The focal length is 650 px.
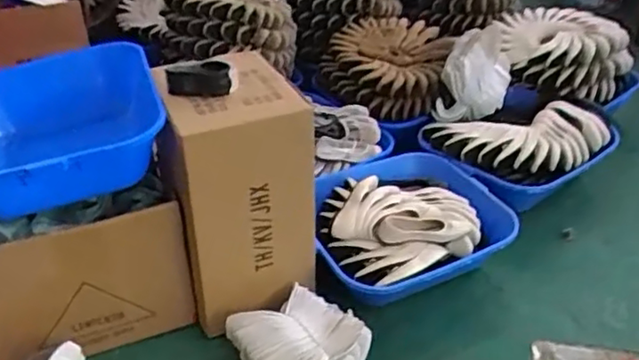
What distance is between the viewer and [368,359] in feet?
5.42

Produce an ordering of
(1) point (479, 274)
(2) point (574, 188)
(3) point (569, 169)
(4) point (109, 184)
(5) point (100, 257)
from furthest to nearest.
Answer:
1. (2) point (574, 188)
2. (3) point (569, 169)
3. (1) point (479, 274)
4. (5) point (100, 257)
5. (4) point (109, 184)

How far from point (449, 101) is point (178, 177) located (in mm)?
1166

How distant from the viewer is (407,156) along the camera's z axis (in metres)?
2.12

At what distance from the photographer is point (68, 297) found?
5.456 feet

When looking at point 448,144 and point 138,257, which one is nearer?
point 138,257

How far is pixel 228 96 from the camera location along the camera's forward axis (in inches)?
61.90

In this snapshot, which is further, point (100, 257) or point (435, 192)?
point (435, 192)

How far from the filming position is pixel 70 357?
1.52m

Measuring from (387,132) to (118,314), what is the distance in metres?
1.12

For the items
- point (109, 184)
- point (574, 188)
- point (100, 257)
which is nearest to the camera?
point (109, 184)

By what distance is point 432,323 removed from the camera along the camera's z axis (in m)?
1.71

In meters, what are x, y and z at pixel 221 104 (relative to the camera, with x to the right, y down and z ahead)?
(-0.232, -0.178, 1.543)

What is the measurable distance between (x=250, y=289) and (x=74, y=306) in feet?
1.47

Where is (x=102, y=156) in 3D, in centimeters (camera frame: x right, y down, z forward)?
(-45.1, -4.9, 136.0)

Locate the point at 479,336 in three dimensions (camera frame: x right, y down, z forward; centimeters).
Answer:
(40.8, 39.9, 166.8)

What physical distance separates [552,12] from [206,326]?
177.4 cm

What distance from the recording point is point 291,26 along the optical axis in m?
2.89

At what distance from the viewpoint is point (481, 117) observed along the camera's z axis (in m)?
2.27

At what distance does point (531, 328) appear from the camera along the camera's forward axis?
167.1 cm

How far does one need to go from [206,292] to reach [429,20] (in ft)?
5.31

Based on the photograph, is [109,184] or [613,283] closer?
[109,184]

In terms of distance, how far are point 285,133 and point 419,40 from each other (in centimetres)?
111.7
